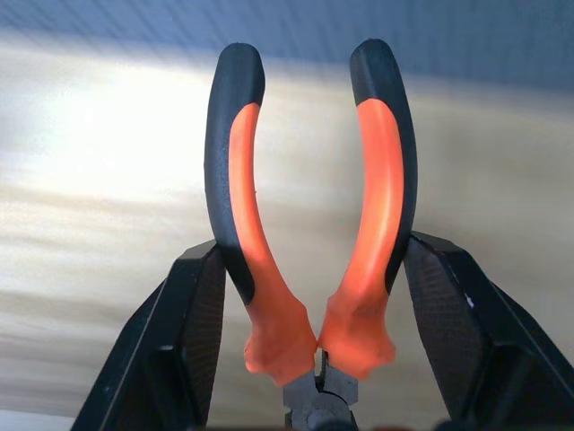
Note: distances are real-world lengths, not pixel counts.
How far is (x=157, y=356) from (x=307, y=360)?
4.4 centimetres

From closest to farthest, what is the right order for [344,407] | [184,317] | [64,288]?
1. [184,317]
2. [344,407]
3. [64,288]

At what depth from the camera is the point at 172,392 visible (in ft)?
0.213

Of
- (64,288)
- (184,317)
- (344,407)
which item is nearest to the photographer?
(184,317)

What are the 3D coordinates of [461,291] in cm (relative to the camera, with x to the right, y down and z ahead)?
(3.6, 1.5, 7.0)

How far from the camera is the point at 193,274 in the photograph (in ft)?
0.247

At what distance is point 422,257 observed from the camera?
0.086 metres

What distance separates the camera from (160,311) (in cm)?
6.7

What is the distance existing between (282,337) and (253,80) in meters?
0.065

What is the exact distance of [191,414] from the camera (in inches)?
2.70

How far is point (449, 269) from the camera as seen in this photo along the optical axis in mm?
74

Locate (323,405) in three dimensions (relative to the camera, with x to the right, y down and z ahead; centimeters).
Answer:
(1.0, 4.7, 8.7)

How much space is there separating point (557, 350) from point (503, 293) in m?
0.013

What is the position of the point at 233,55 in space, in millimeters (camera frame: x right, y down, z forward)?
(-12, -40, 88)

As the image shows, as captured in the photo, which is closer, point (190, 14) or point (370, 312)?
point (370, 312)

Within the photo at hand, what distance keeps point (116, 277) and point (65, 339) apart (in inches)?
1.79

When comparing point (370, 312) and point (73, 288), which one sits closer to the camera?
point (370, 312)

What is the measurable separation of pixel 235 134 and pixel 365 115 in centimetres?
3.4

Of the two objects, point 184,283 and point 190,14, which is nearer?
point 184,283

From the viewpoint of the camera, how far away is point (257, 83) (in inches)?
3.47

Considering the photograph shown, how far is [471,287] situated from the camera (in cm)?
7.0

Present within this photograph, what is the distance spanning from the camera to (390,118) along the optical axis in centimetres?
8.9
